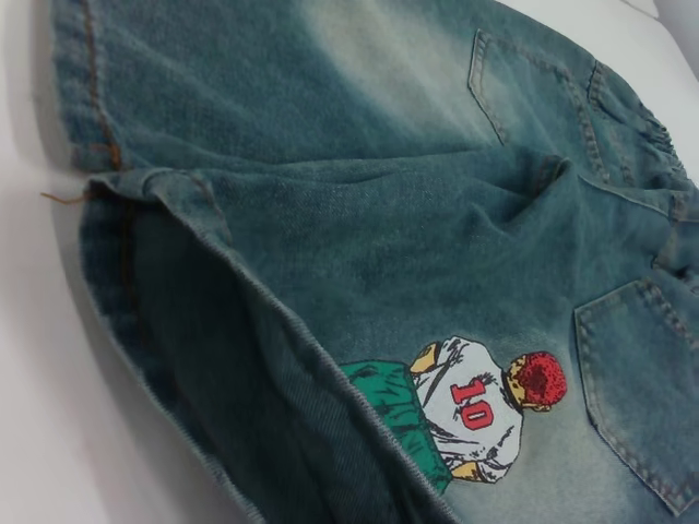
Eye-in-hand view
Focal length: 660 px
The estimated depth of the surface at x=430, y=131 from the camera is 13.5 inches.
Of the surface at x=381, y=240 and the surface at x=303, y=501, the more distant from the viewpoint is the surface at x=381, y=240.
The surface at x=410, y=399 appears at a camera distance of 9.7 inches.
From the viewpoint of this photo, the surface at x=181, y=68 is 9.6 inches away.
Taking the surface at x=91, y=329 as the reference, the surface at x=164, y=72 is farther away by 1.8 inches.
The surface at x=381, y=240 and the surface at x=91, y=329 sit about 4.6 inches from each other.
